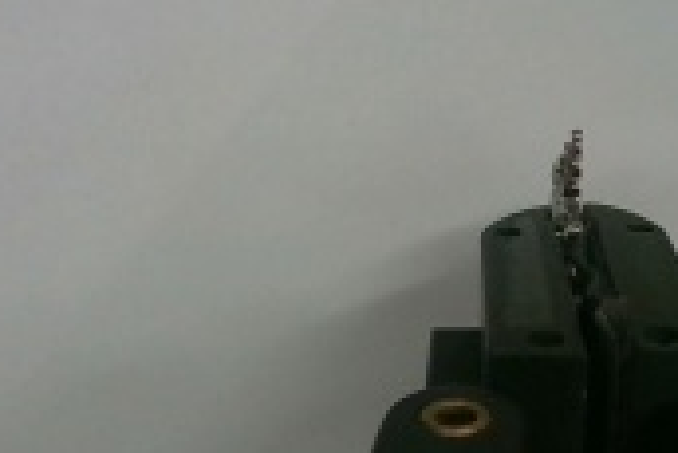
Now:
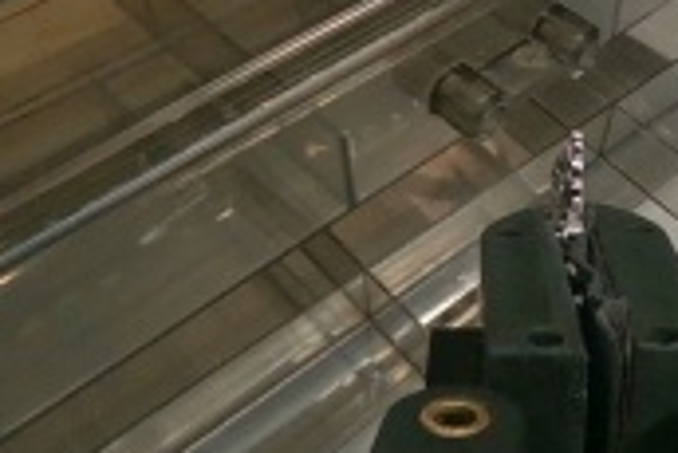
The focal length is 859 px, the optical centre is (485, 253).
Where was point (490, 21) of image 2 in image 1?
out of view
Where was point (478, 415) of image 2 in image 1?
on the gripper
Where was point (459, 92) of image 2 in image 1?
out of view
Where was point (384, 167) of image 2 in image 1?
out of view
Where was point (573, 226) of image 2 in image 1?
on the gripper
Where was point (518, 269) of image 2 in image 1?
on the gripper
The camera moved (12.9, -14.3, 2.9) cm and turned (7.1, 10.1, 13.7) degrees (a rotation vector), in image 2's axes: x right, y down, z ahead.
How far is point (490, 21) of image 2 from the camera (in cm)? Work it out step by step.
Same point in image 1: out of view, so can't triangulate
Depth ≈ 14.8 cm
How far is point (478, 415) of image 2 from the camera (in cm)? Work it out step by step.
Same point in image 1: it moves with the camera, so can't triangulate
Depth ≈ 7.4 cm
